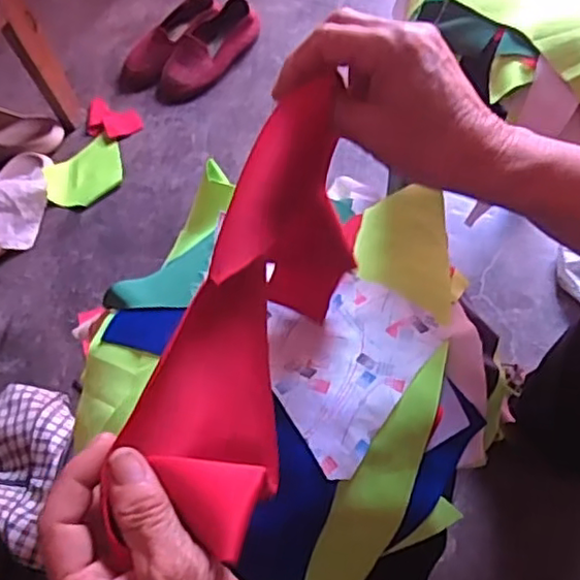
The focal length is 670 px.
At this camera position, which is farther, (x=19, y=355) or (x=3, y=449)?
(x=19, y=355)

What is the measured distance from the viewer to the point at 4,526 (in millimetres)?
695

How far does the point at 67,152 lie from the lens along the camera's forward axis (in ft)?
3.808

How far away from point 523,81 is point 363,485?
0.301 m

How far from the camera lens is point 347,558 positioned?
1.520ft

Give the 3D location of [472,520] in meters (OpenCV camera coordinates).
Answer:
(0.209, 0.264, 0.730)

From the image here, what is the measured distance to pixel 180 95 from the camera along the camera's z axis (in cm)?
118.7

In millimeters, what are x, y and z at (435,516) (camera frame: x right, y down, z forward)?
(108, 169, 478)

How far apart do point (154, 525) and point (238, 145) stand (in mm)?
933

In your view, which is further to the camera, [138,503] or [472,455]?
[472,455]

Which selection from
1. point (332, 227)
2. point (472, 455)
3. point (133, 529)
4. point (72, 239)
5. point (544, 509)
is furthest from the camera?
point (72, 239)

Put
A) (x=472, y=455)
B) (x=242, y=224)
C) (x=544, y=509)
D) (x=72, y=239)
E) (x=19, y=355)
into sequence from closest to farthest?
(x=242, y=224), (x=472, y=455), (x=544, y=509), (x=19, y=355), (x=72, y=239)

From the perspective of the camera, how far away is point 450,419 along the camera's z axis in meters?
0.491

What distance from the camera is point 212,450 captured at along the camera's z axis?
0.304m

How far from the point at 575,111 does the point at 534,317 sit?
43.4cm

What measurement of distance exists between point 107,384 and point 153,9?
3.313 feet

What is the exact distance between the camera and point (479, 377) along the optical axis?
0.512 meters

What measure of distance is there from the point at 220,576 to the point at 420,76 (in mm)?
249

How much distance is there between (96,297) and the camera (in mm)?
981

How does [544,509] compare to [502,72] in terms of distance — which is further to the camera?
[544,509]

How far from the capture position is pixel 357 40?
1.132ft

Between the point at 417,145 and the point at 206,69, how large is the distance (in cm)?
91.8

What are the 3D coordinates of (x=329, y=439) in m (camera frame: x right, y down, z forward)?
(0.028, 0.106, 0.463)
